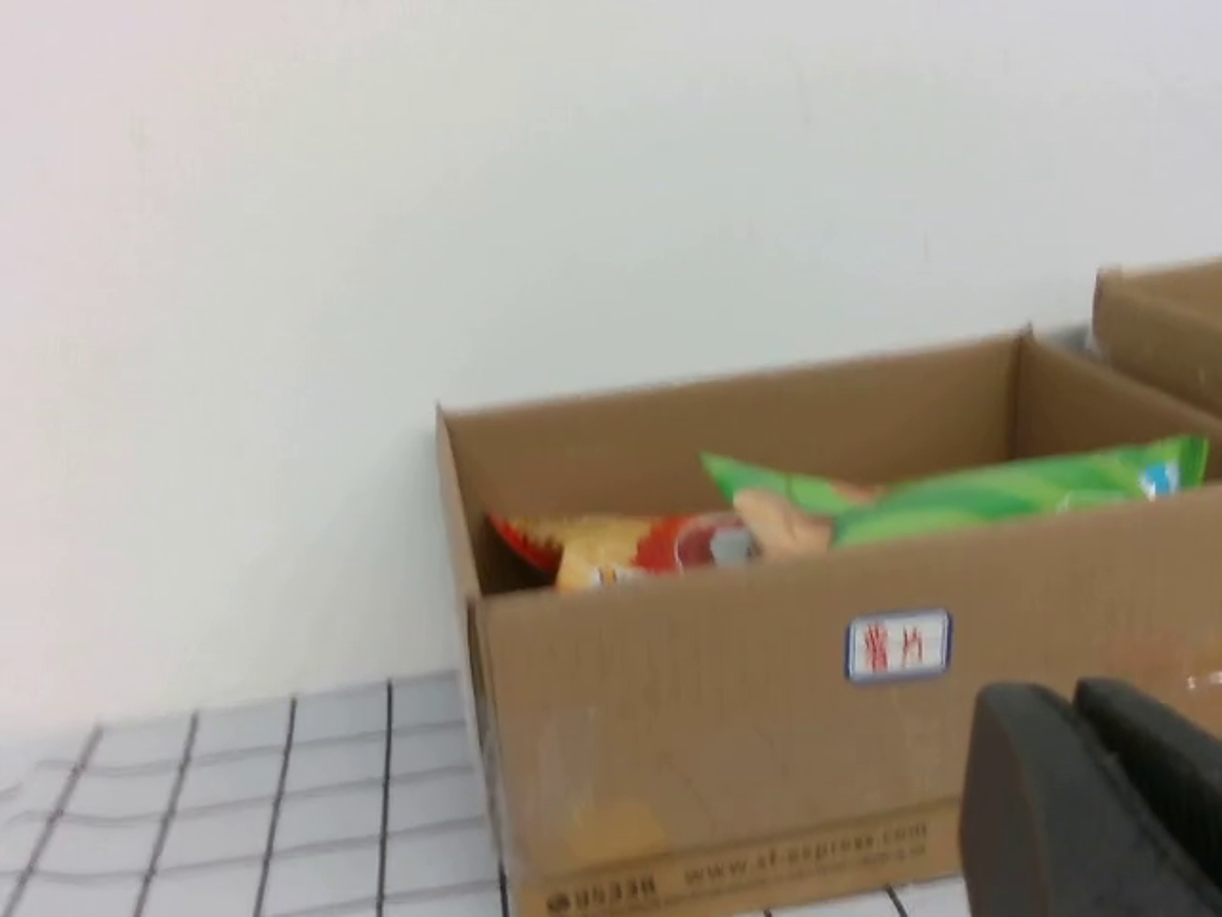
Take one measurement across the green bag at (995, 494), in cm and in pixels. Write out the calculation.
Real span ≈ 18.4 cm
Edge pixels: (735, 505), (1195, 486)
Apparent span = √((1195 − 735)² + (505 − 486)²) = 460 px
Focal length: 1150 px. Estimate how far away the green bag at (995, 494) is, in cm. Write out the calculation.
Distance from the camera = focal length × real span ÷ apparent span = 1150 × 18.4 ÷ 460 = 46.0 cm
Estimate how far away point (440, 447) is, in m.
0.54
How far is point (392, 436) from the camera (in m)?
0.57
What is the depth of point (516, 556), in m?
0.56
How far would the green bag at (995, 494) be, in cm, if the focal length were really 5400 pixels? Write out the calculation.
Distance from the camera = focal length × real span ÷ apparent span = 5400 × 18.4 ÷ 460 = 216.0 cm
